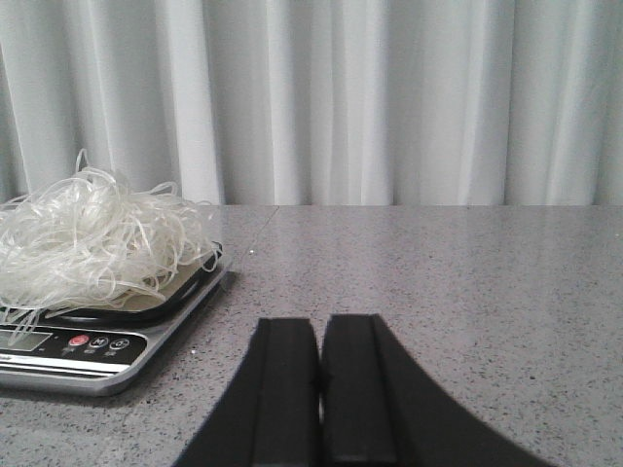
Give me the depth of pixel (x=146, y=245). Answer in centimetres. About 34.4 cm from the camera.
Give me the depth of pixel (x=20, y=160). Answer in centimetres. About 81.4 cm from the camera.
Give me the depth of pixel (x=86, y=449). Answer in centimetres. About 25.7 cm from the camera.
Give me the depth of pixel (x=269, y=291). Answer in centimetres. About 44.0 cm from the camera.
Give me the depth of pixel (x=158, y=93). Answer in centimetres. About 75.7 cm from the camera.
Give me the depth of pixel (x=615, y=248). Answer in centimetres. About 52.5 cm from the camera.
